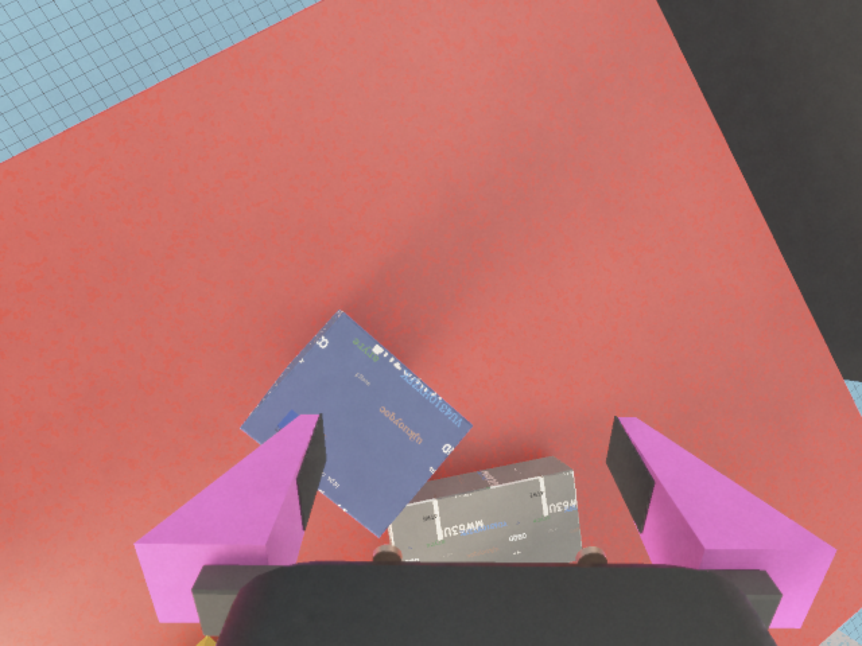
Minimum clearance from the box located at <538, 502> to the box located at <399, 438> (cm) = 4.5 cm
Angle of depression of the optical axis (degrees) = 79°
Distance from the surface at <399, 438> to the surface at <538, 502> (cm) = 18.0 cm
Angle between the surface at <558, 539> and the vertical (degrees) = 90°
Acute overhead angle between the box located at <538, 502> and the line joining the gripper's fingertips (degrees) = 8°
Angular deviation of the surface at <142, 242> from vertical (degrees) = 90°
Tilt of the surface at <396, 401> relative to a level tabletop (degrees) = 0°
